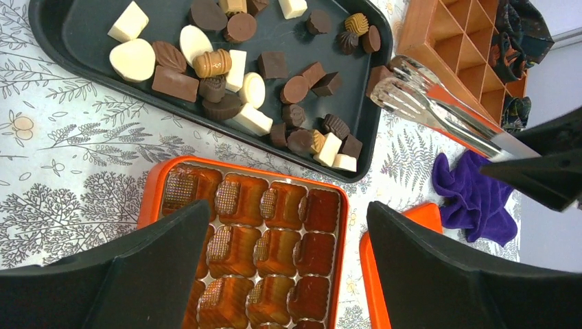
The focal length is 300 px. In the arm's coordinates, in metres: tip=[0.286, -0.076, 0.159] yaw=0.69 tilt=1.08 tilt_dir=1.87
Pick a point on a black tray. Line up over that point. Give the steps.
Black tray: pixel (71, 23)
Where the gripper would land: (196, 198)
Gap right in the image: about -0.101 m
Gap up in the image: about 0.134 m
Image right, in the arm's axes = (cos(yaw), sin(yaw)) = (cos(0.69), sin(0.69)) = (0.771, 0.637)
Image up, in the arm's axes = (-sin(yaw), cos(yaw)) = (-0.637, 0.771)
Move = gap right * image right + gap up * image up = -0.101 * (0.771, 0.637) + 0.134 * (-0.637, 0.771) = (-0.163, 0.039) m
Goal = tip + move = (0.286, -0.076) + (-0.163, 0.039) = (0.123, -0.037) m
Length of the move = sqrt((-0.163)^2 + 0.039^2) = 0.168 m
Lined up before moving (within 0.02 m)? 0.168 >= 0.02, so no
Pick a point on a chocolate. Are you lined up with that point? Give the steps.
Chocolate: pixel (174, 83)
Where the gripper would land: (196, 198)
Gap right in the image: about -0.028 m
Gap up in the image: about 0.097 m
Image right, in the arm's axes = (cos(yaw), sin(yaw)) = (cos(0.69), sin(0.69)) = (0.771, 0.637)
Image up, in the arm's axes = (-sin(yaw), cos(yaw)) = (-0.637, 0.771)
Move = gap right * image right + gap up * image up = -0.028 * (0.771, 0.637) + 0.097 * (-0.637, 0.771) = (-0.083, 0.057) m
Goal = tip + move = (0.286, -0.076) + (-0.083, 0.057) = (0.203, -0.019) m
Length of the move = sqrt((-0.083)^2 + 0.057^2) = 0.101 m
Lined up (within 0.02 m)? 0.101 >= 0.02, so no
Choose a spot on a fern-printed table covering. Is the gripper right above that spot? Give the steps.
Fern-printed table covering: pixel (86, 138)
Where the gripper would land: (196, 198)
Gap right in the image: about -0.087 m
Gap up in the image: about 0.047 m
Image right, in the arm's axes = (cos(yaw), sin(yaw)) = (cos(0.69), sin(0.69)) = (0.771, 0.637)
Image up, in the arm's axes = (-sin(yaw), cos(yaw)) = (-0.637, 0.771)
Move = gap right * image right + gap up * image up = -0.087 * (0.771, 0.637) + 0.047 * (-0.637, 0.771) = (-0.097, -0.019) m
Goal = tip + move = (0.286, -0.076) + (-0.097, -0.019) = (0.189, -0.095) m
Length of the move = sqrt((-0.097)^2 + (-0.019)^2) = 0.099 m
Lined up (within 0.02 m)? 0.099 >= 0.02, so no
